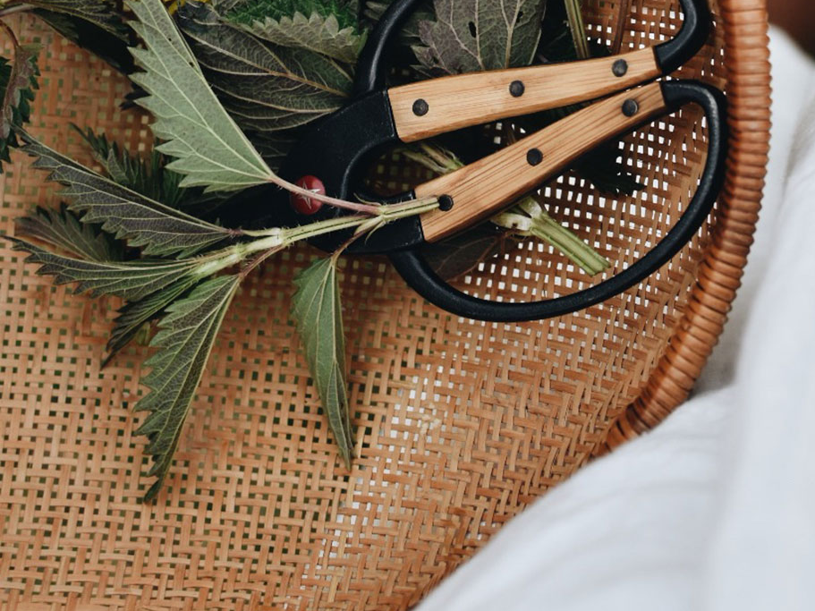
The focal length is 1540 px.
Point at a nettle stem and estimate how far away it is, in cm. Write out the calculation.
Pixel: (522, 215)
Edges: (412, 145), (607, 269)
Apparent size = √((607 − 412)² + (269 − 145)²) = 231 px
Actual size ≈ 7.2 cm
Depth = focal length × actual size ÷ apparent size = 1540 × 7.2 ÷ 231 = 48.0 cm
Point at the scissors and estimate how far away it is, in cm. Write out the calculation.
Pixel: (496, 102)
Edges: (277, 217), (708, 31)
Apparent size = √((708 − 277)² + (217 − 31)²) = 469 px
Actual size ≈ 14.1 cm
Depth = focal length × actual size ÷ apparent size = 1540 × 14.1 ÷ 469 = 46.3 cm
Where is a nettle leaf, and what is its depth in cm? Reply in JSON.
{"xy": [189, 105], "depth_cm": 45.2}
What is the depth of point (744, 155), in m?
0.443
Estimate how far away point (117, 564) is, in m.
0.506
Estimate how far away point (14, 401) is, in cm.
51.8
